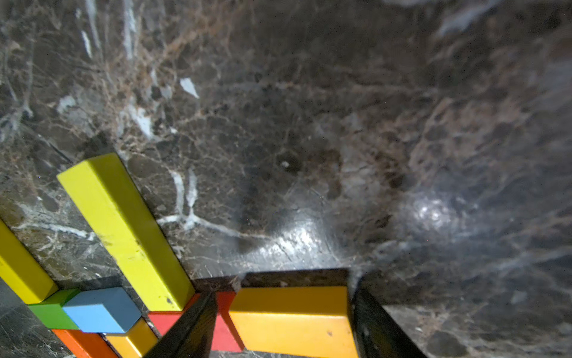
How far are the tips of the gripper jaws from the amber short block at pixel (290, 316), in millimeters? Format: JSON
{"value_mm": 8}
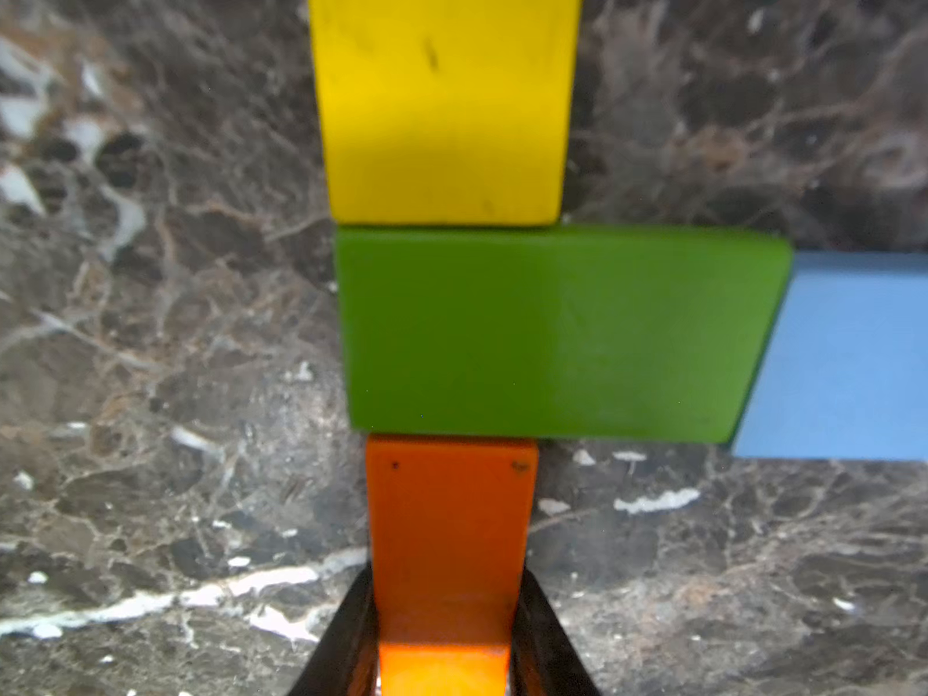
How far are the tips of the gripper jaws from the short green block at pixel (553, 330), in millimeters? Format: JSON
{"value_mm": 69}
